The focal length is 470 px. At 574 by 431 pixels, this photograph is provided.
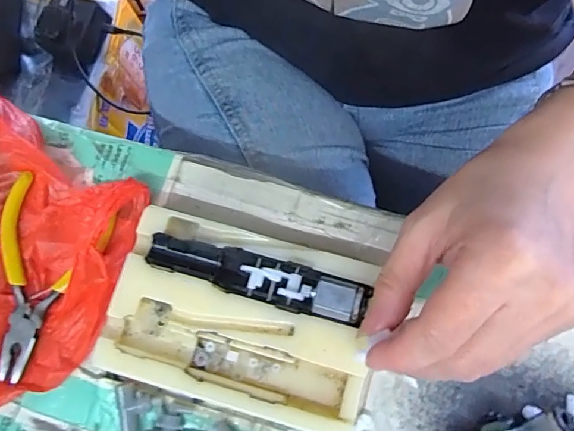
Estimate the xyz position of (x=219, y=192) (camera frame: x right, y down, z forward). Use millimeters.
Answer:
(-40, -14, 281)

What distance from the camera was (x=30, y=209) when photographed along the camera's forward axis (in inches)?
10.63

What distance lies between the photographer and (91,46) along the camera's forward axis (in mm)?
613

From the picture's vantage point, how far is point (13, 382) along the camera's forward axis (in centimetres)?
25.5

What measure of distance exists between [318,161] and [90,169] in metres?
0.149

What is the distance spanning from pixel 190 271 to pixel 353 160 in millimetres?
163

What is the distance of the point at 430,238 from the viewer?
7.62 inches

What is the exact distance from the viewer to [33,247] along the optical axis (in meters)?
0.267

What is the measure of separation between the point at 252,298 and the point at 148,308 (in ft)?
0.188

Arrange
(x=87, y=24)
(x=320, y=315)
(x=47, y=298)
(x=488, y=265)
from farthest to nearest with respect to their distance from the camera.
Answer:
(x=87, y=24), (x=47, y=298), (x=320, y=315), (x=488, y=265)

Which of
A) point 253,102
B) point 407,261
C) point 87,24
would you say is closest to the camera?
point 407,261

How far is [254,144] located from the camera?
0.319 metres

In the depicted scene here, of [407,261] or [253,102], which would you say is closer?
[407,261]

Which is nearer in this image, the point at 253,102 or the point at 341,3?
the point at 341,3

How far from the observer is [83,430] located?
0.251 meters

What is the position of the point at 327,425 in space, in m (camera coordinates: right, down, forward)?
(0.020, 0.105, 0.231)

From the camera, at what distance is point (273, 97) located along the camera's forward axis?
1.084 feet

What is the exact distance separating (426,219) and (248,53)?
0.669 feet

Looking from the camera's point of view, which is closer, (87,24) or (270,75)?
(270,75)

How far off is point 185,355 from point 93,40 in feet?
1.697

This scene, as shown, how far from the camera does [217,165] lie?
28.5 centimetres

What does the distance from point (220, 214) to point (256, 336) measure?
0.246 feet

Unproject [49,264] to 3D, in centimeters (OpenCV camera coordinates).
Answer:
(-13.6, 2.8, 26.9)
